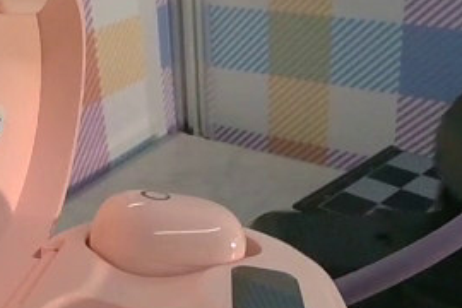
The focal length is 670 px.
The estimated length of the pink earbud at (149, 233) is 2.1 centimeters.
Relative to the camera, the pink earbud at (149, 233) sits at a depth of 8.5 centimeters.
